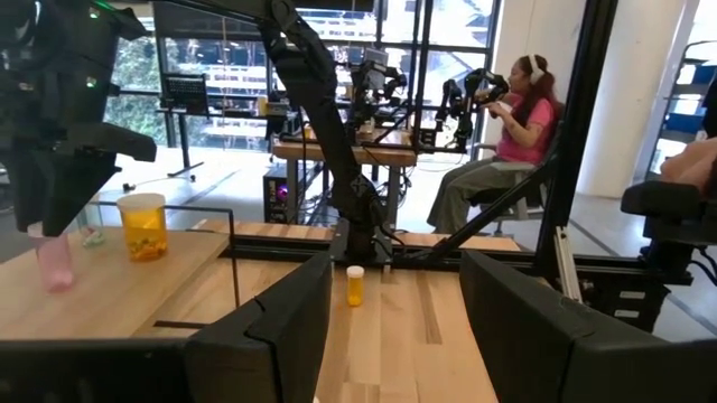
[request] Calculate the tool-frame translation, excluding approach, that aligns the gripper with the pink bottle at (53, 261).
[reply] left 29.3 cm and down 10.5 cm
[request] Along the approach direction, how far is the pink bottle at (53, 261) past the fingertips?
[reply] about 19.3 cm
